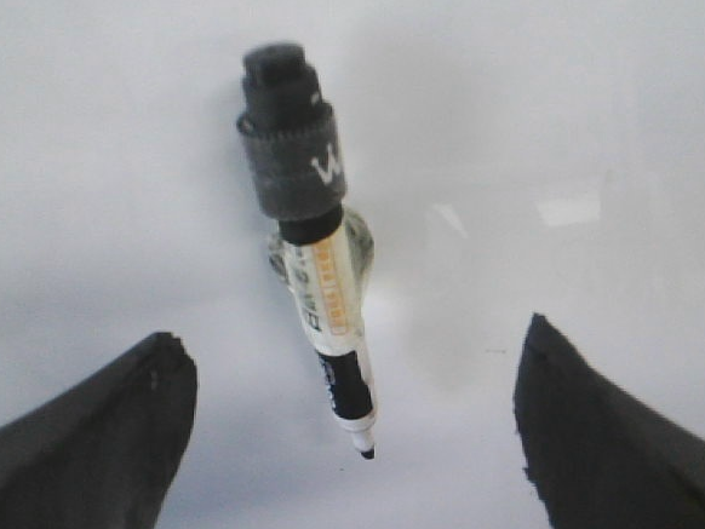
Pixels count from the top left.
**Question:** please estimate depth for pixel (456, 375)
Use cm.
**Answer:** 21.5 centimetres.

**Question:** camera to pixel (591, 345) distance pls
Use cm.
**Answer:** 21.1 centimetres from the camera.

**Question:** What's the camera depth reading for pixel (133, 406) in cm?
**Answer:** The camera is 9.2 centimetres from pixel (133, 406).

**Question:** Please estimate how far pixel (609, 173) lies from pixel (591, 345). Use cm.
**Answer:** roughly 7.0 centimetres

